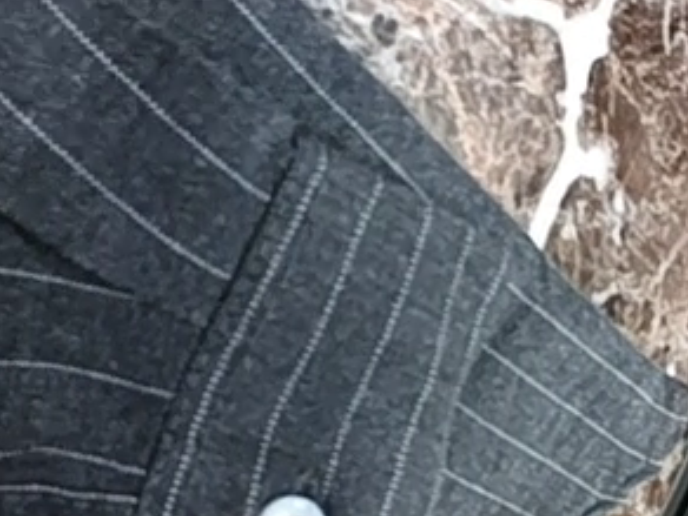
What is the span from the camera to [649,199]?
0.610 feet

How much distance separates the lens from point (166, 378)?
104 mm

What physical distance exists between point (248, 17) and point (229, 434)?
56 mm

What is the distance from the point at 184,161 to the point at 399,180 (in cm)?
3.4

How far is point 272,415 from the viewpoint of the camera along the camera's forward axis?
111 millimetres

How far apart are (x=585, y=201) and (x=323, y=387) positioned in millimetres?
85

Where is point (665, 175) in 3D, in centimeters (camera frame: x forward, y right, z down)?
(18.9, 7.9, -2.1)

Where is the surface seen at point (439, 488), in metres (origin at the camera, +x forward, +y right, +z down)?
(0.143, 0.017, 0.042)

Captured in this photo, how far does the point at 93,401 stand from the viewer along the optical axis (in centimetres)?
10.0

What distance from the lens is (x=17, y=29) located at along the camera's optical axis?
3.47 inches

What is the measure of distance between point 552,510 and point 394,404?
0.06 metres

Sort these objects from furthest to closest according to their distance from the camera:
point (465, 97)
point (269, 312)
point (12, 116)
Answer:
point (465, 97) → point (269, 312) → point (12, 116)

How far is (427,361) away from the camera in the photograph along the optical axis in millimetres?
125

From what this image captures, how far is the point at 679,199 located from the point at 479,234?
0.09 metres

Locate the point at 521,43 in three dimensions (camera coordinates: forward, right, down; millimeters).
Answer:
(154, 35, -43)

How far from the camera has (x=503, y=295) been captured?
13.8 cm

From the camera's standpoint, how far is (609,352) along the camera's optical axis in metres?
0.16

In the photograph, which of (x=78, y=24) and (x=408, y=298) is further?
(x=408, y=298)

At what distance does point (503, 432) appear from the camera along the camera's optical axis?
14.7 cm

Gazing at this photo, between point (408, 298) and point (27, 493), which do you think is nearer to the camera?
point (27, 493)

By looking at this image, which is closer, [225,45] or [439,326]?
[225,45]

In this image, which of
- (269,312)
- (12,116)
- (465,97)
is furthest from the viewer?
(465,97)
